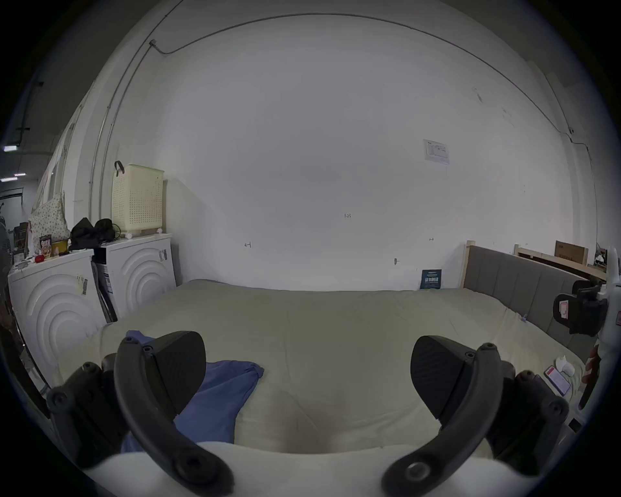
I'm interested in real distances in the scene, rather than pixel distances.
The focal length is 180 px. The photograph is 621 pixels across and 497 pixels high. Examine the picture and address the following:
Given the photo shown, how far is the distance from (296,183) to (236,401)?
109.8 centimetres

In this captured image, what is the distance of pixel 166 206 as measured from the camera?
3.844 ft

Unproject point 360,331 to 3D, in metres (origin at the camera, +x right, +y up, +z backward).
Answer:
(0.195, -0.326, -0.663)

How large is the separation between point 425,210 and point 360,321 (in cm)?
85.6

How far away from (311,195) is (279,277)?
0.56m

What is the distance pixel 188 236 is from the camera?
1.20 m

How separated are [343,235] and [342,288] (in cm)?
34.7

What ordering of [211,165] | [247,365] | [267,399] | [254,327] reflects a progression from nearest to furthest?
[267,399] < [247,365] < [254,327] < [211,165]

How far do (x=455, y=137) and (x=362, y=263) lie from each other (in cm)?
123.8

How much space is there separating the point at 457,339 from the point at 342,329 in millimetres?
477

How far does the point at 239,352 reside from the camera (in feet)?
1.69

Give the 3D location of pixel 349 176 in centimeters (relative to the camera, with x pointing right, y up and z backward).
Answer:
(24.0, 45.2, -106.2)

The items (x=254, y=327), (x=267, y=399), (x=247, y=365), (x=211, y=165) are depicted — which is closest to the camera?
(x=267, y=399)

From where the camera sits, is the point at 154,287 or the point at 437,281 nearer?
the point at 154,287

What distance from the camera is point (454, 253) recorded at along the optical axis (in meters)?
1.08

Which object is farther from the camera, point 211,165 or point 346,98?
point 211,165

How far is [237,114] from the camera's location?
102.8cm

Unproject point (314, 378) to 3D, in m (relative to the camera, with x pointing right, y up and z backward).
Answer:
(0.009, -0.358, -0.431)

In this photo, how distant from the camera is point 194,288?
101.9 cm

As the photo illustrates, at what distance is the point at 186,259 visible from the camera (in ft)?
4.02

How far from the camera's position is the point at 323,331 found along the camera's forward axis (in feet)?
2.21

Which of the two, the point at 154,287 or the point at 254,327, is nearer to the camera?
the point at 254,327

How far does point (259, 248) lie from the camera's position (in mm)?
1168
